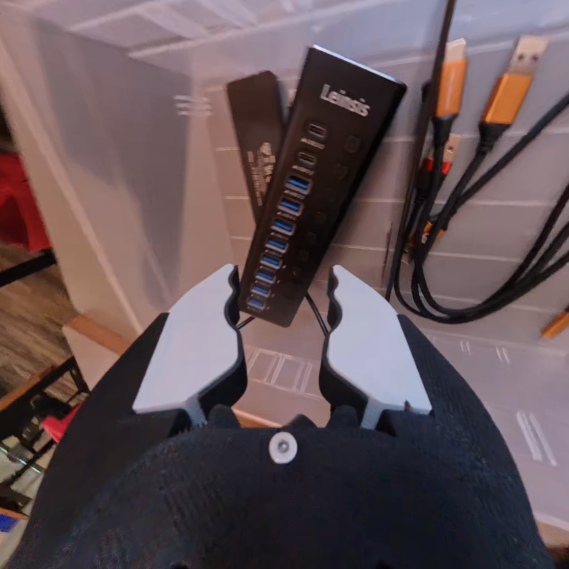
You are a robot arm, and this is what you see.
Input: Which sits closer to the camera, the spot at column 315, row 328 or the spot at column 482, row 136, in this frame?
(A) the spot at column 482, row 136 (B) the spot at column 315, row 328
Output: (A)
Input: Checking: how far is the spot at column 399, row 191 from my camera right now?
(A) 15 centimeters (B) 7 centimeters (C) 32 centimeters
Output: (A)
Input: Tell me how far into the scene the spot at column 320, row 144 sits, measured from the camera.
(A) 13 centimeters (B) 25 centimeters (C) 18 centimeters
Output: (A)
Input: If you stretched a string from the spot at column 320, row 144 straight to the spot at column 249, row 274, how long would it be?
(A) 9 centimeters (B) 16 centimeters
Output: (A)
